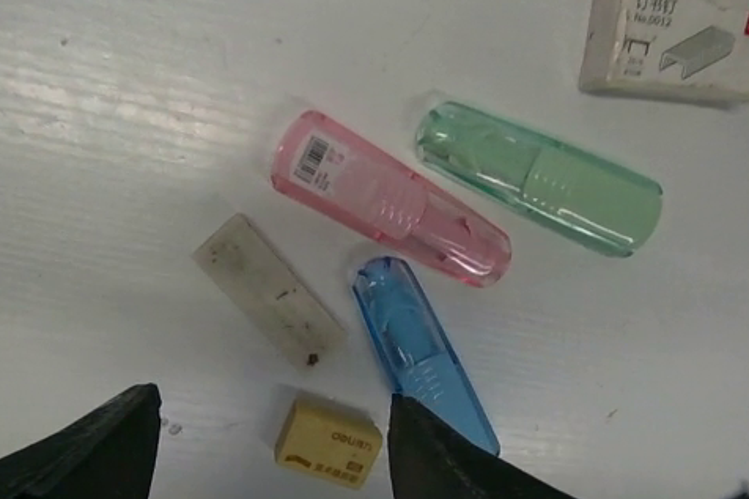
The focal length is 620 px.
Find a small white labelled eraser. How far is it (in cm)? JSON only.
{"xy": [236, 255], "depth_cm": 19.3}
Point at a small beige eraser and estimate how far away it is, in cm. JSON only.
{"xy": [328, 441], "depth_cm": 21.1}
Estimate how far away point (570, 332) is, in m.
0.222
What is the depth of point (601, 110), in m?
0.203
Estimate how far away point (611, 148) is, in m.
0.207
